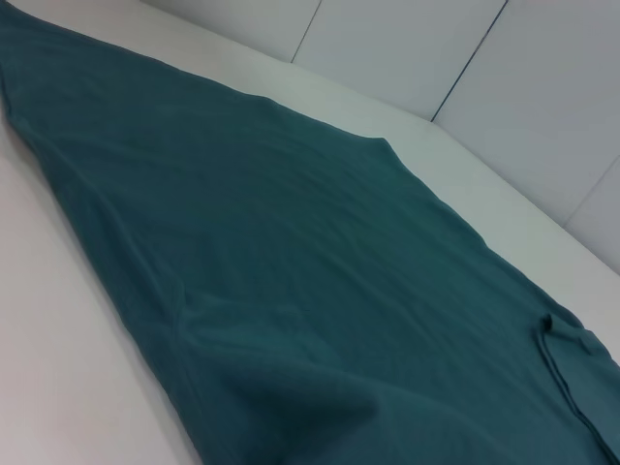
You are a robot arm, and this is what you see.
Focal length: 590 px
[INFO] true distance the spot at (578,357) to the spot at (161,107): 43.9 cm
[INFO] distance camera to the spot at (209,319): 31.5 cm
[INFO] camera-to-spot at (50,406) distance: 23.2 cm
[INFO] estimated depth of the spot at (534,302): 59.4 cm
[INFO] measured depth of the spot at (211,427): 25.5 cm
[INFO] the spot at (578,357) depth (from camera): 51.9 cm
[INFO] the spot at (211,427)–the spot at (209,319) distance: 7.2 cm
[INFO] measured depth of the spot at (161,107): 55.7 cm
